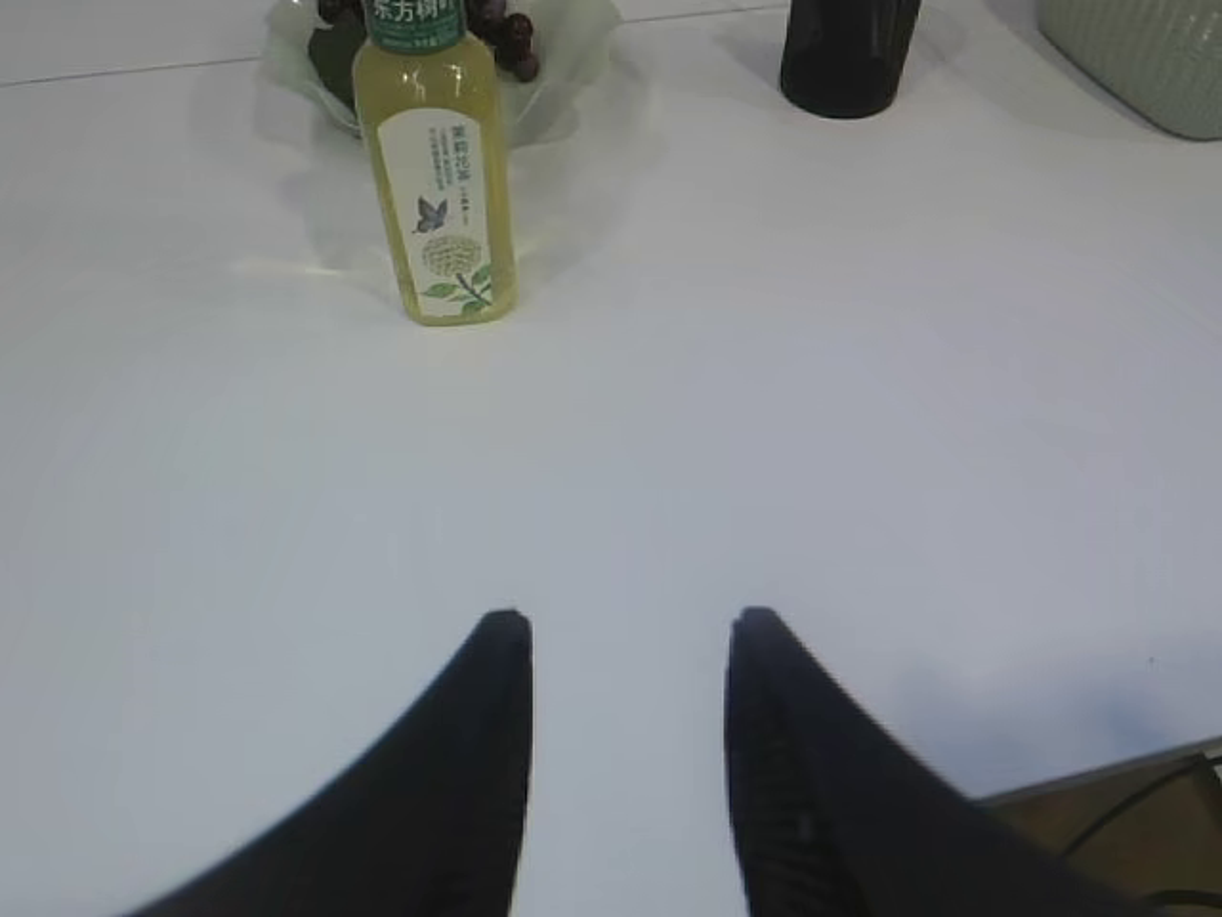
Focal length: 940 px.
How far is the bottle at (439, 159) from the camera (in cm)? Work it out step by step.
Physical size ≈ 6.0 cm
Endpoints: (372, 168), (507, 151)
Apparent size = sqrt((507 - 372)^2 + (168 - 151)^2) = 136 px
Distance = focal length * physical size / apparent size = 940 * 6.0 / 136 = 41.5 cm
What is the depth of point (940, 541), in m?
0.41
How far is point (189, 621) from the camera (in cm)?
38.4
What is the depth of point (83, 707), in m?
0.36
